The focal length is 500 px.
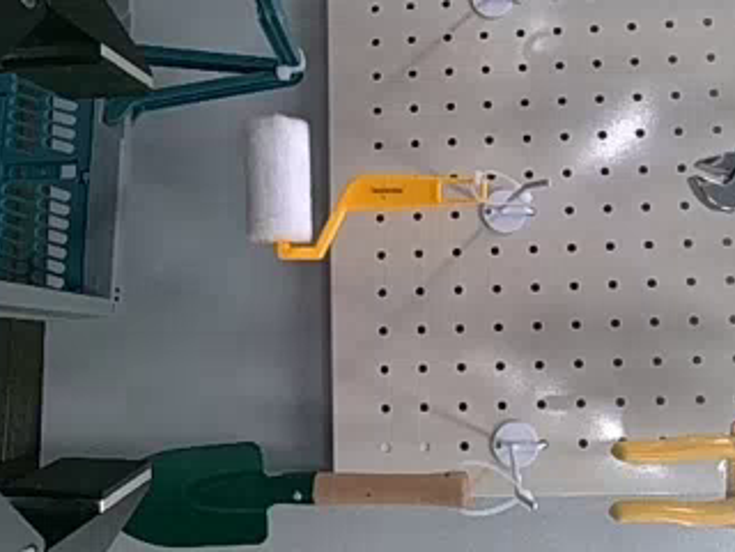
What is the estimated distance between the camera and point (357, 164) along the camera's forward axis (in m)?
0.393

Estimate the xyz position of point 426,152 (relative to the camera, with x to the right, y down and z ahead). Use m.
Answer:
(0.046, -0.096, 0.387)

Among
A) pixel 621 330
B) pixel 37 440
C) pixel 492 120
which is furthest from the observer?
pixel 37 440

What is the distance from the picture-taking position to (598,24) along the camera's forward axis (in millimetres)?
381

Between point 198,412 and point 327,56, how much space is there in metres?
0.321

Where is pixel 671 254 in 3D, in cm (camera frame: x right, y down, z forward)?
(22.8, -1.6, 35.8)

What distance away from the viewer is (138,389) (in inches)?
16.64

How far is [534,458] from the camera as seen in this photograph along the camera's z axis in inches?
14.00

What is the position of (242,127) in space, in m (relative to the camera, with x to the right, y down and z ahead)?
(-0.108, -0.129, 0.438)

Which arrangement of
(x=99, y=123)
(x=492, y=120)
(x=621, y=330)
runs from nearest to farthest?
(x=99, y=123) → (x=621, y=330) → (x=492, y=120)

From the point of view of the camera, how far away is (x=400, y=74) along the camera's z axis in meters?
0.396

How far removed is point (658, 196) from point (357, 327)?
0.249 m

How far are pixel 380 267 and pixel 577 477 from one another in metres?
0.212

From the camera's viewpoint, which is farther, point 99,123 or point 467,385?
point 467,385

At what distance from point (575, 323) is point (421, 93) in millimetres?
215

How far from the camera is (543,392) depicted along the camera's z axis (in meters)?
0.360

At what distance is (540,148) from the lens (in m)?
0.377

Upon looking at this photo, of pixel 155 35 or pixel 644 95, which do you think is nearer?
pixel 644 95

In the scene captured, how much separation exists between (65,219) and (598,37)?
402mm

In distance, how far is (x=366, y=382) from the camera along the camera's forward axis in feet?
1.232

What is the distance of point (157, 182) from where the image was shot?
1.448ft

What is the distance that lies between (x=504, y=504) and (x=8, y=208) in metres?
0.382
